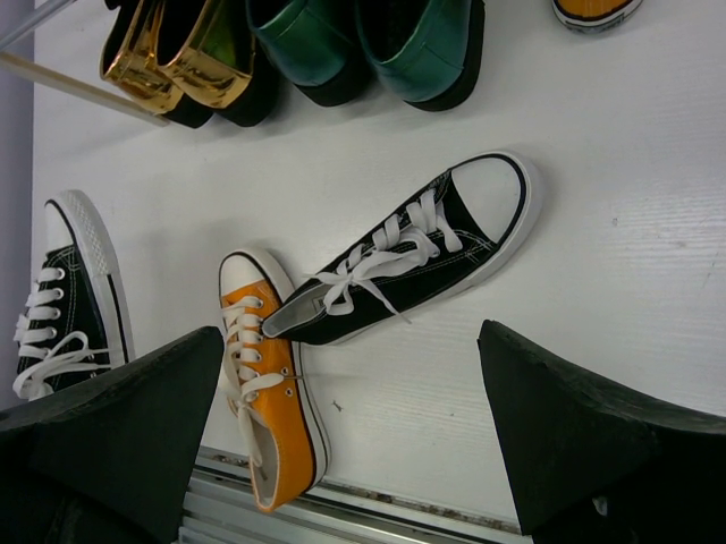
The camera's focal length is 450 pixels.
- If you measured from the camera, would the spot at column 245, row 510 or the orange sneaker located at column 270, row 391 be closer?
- the orange sneaker located at column 270, row 391
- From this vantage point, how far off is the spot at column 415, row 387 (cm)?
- 40.2 cm
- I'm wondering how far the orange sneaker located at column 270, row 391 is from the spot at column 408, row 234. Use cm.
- 19.0 cm
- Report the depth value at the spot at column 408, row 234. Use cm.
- 34.4 cm
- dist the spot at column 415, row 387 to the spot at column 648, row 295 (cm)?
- 19.8 cm
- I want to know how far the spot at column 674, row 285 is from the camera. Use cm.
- 31.3 cm
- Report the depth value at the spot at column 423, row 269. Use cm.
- 35.9 cm
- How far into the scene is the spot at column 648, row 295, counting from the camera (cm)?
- 32.1 cm
